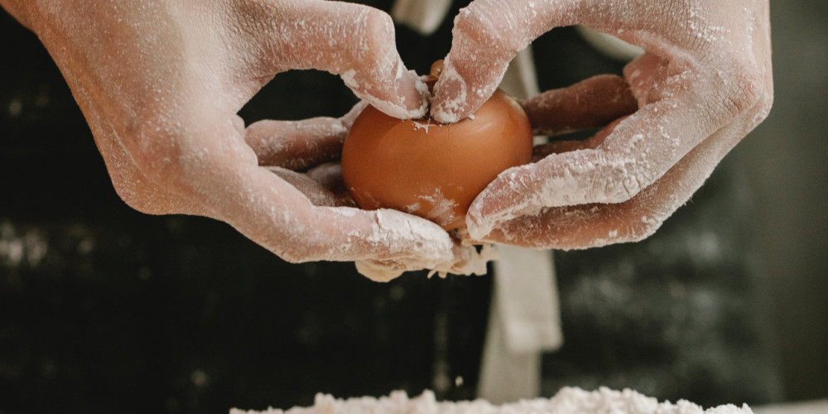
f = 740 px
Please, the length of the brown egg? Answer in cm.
~5.6 centimetres
